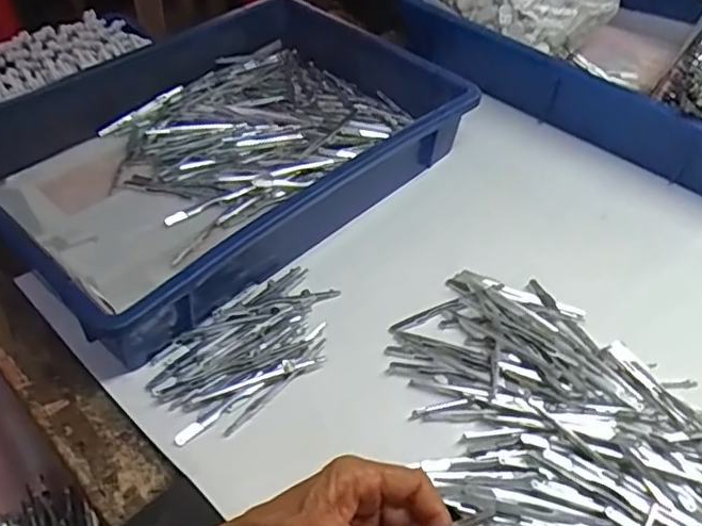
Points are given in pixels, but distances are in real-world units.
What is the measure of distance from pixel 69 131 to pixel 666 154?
23.60 inches

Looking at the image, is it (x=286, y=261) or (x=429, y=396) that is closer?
(x=429, y=396)

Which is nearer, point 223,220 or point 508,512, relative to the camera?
point 508,512

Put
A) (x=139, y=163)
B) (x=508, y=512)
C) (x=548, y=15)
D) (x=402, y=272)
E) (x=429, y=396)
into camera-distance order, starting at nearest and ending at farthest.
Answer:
(x=508, y=512) → (x=429, y=396) → (x=402, y=272) → (x=139, y=163) → (x=548, y=15)

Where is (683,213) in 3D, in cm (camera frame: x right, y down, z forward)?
(32.4, -4.8, 65.2)

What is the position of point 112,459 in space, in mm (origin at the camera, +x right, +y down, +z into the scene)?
(-160, 132, 431)

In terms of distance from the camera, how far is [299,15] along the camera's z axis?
0.792 metres

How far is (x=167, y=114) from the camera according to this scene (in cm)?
70.5

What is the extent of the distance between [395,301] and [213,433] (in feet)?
0.605

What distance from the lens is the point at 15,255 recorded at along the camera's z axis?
0.531 metres

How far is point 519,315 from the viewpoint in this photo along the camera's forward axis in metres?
0.531

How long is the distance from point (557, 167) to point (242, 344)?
0.387 m

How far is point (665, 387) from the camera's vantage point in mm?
507

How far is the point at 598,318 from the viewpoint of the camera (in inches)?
21.18

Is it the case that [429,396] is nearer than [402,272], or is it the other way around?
[429,396]

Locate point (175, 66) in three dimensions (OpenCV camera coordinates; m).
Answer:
(-0.192, -0.214, 0.710)

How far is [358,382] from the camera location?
48.4 cm

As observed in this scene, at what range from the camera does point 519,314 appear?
531 mm

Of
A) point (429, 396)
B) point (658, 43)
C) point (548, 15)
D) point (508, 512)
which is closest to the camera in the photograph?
point (508, 512)

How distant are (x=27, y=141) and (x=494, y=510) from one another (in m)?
0.533

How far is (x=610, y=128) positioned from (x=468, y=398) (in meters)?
0.371

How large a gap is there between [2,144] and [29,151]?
0.080 feet

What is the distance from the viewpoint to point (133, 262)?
57.2cm
